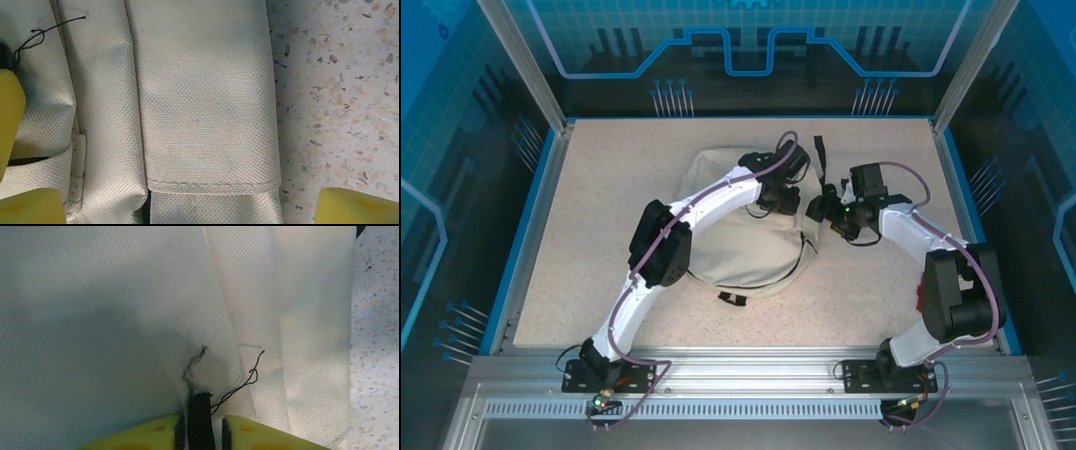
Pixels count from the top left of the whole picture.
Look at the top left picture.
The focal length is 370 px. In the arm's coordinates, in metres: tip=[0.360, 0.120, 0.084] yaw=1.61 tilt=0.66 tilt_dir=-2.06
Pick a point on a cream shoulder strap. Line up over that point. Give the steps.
Cream shoulder strap: pixel (199, 104)
Where the gripper would land: (245, 161)
Offset right in the picture ≈ -0.015 m
Offset up in the picture ≈ 0.019 m
Picture right, in the arm's axes = (cos(yaw), sin(yaw)) = (cos(1.61), sin(1.61)) = (-0.039, 0.999)
Picture up, in the arm's axes = (-sin(yaw), cos(yaw)) = (-0.999, -0.039)
Move = offset right · picture right + offset up · picture up = -0.015 · (-0.039, 0.999) + 0.019 · (-0.999, -0.039) = (-0.018, -0.016) m
Goal = tip + move = (0.360, 0.120) + (-0.018, -0.016) = (0.342, 0.104) m
Distance to move = √((-0.018)² + (-0.016)²) = 0.024 m
Lined up to begin with (within 0.02 m)? 0.024 ≥ 0.02, so no
